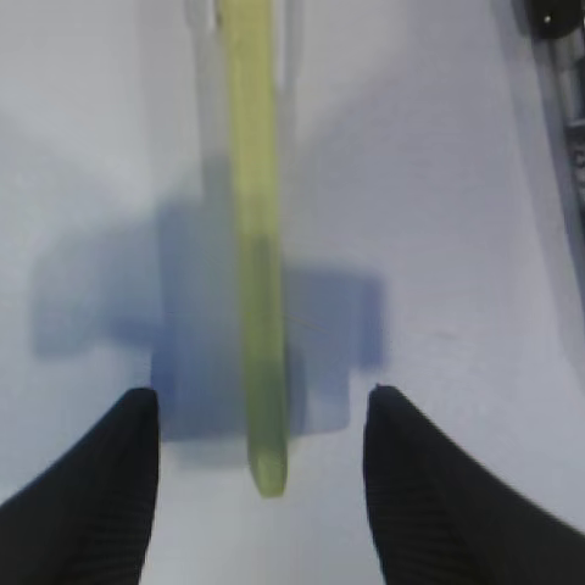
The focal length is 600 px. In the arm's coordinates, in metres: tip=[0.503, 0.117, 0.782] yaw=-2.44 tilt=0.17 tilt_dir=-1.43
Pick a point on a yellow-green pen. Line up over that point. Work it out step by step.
Yellow-green pen: at (246, 35)
Where the gripper would land: (262, 429)
Error right in the image ≈ -0.004 m
Error up in the image ≈ 0.074 m
Image right, in the arm's axes = (cos(yaw), sin(yaw)) = (cos(-2.44), sin(-2.44)) = (-0.764, -0.645)
Image up, in the arm's axes = (-sin(yaw), cos(yaw)) = (0.645, -0.764)
Move = error right × image right + error up × image up = -0.004 × (-0.764, -0.645) + 0.074 × (0.645, -0.764) = (0.051, -0.054) m
New position = tip + move = (0.503, 0.117) + (0.051, -0.054) = (0.554, 0.063) m
Distance to move = √(0.051² + (-0.054)²) = 0.074 m
Lined up before moving (within 0.02 m)? 0.074 ≥ 0.02, so no
